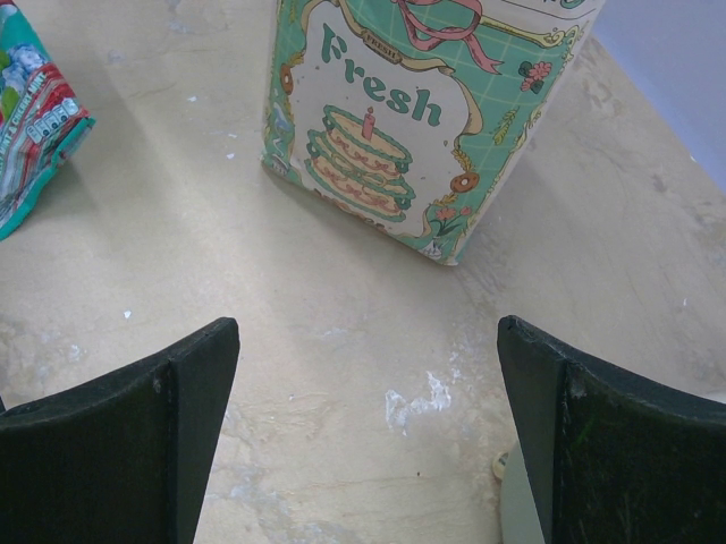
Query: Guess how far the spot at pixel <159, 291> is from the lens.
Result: approximately 0.360 m
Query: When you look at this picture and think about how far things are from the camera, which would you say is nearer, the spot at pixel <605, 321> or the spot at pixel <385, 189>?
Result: the spot at pixel <385, 189>
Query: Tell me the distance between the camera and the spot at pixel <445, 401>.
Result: approximately 0.373 m
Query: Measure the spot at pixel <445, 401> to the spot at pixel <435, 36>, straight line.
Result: approximately 0.273 m
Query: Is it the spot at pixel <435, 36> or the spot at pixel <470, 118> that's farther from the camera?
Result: the spot at pixel <470, 118>
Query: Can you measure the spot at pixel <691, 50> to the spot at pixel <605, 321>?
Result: approximately 0.327 m
